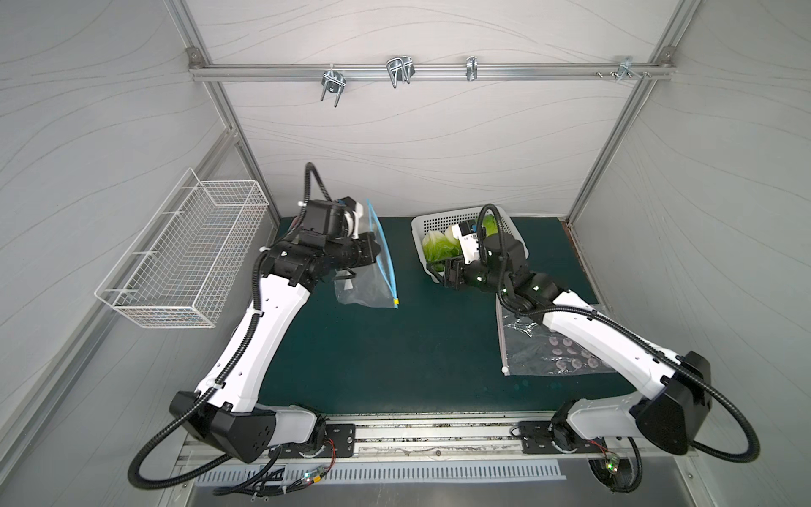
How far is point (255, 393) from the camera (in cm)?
41.6
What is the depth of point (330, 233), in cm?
53.7
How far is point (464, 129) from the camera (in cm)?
98.2
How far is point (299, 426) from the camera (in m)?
0.601
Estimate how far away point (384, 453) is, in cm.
74.2
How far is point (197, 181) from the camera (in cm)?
76.5
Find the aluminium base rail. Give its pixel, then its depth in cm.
(409, 434), 76.5 cm
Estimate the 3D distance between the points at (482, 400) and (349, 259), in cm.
54.2
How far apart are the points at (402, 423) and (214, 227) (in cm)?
68.3
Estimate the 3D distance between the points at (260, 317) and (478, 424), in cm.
63.0
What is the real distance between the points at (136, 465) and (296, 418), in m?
0.260
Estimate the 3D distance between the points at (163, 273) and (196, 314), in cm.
18.5
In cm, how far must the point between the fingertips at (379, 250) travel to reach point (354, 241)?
10.8
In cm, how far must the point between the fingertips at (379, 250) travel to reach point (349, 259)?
13.6
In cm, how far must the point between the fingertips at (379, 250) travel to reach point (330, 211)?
21.5
